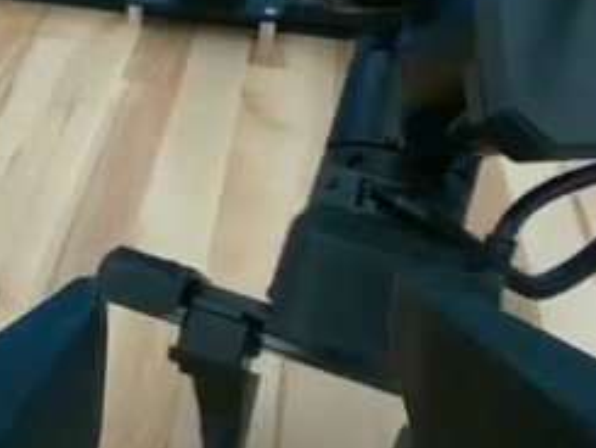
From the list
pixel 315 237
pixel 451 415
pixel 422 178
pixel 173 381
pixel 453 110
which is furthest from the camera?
pixel 173 381

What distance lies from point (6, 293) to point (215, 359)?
0.169 metres

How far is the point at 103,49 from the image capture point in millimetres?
585

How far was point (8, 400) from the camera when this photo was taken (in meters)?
0.068

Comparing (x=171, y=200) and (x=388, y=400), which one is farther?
(x=171, y=200)

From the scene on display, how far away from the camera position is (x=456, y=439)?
0.092 meters

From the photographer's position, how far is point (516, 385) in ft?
0.258

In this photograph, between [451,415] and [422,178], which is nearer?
[451,415]

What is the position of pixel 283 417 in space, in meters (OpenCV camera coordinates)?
(-0.008, 0.087, 0.366)

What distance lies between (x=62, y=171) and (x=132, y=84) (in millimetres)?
113

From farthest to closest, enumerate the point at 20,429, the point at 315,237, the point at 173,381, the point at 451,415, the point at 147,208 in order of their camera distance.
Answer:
the point at 147,208
the point at 173,381
the point at 315,237
the point at 451,415
the point at 20,429

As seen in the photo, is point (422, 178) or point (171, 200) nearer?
point (422, 178)

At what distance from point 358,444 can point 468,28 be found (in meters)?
0.206

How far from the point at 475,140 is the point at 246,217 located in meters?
0.233

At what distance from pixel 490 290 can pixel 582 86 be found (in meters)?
0.059

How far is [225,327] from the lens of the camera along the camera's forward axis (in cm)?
27.7

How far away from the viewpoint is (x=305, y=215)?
0.234 metres

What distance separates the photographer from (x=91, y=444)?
3.59 inches

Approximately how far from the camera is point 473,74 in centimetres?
22.1

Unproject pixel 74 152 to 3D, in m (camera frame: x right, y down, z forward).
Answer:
(-0.143, -0.045, 0.486)

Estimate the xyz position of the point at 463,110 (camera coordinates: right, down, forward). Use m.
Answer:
(0.048, -0.034, 0.245)

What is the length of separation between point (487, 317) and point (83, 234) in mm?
367

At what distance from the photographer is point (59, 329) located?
84 millimetres
